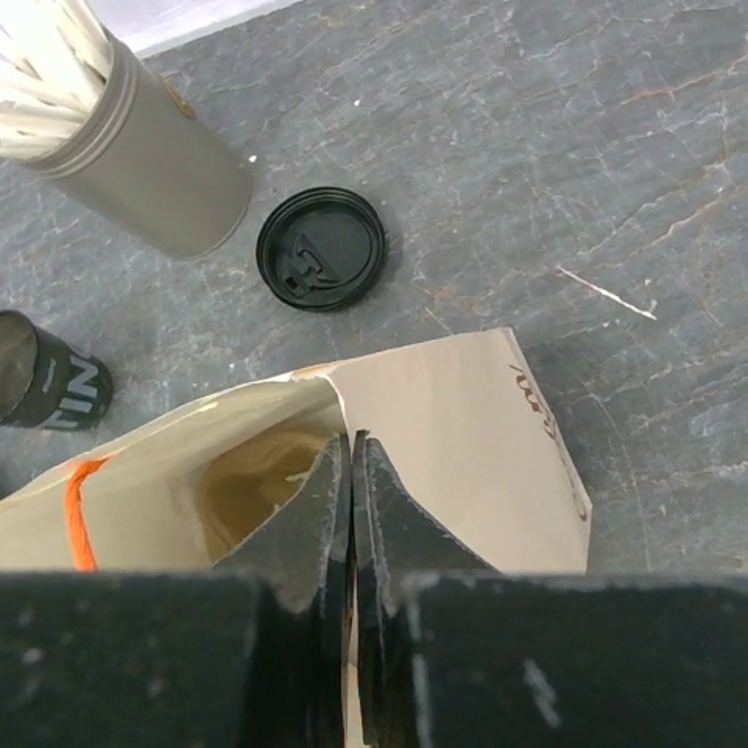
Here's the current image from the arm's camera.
**Width across the lid located at (321, 250), please. Measure in meters. Round it. Digits only.**
0.09

**The lid located at (321, 250) and the black coffee cup located at (31, 382): distance? Measure in meters. Round it. Digits only.**
0.22

